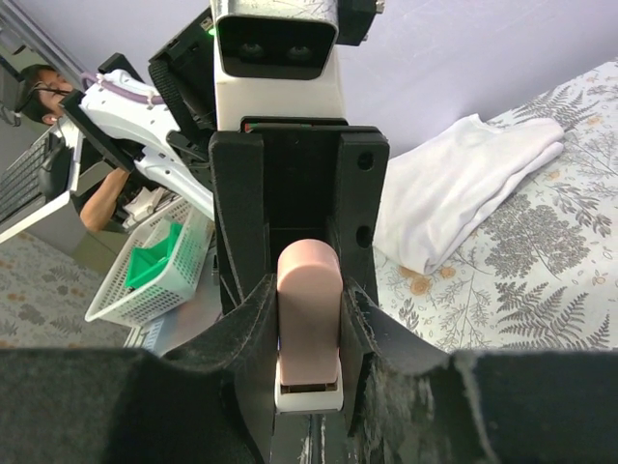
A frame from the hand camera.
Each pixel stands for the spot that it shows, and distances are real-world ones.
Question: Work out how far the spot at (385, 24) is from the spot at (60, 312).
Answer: The vector from the spot at (385, 24) to the spot at (60, 312) has a length of 222.2 cm.

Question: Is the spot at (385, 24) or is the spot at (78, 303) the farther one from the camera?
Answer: Of the spot at (385, 24) and the spot at (78, 303), the more remote from the camera is the spot at (78, 303).

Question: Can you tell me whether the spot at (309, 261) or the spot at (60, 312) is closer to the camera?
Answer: Of the spot at (60, 312) and the spot at (309, 261), the one nearer the lens is the spot at (309, 261).

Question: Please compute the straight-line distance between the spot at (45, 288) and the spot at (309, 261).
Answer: The distance from the spot at (45, 288) to the spot at (309, 261) is 244.6 cm.

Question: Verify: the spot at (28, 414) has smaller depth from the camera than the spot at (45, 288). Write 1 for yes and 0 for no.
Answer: 1

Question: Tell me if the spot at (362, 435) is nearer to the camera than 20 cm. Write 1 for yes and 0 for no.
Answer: 1

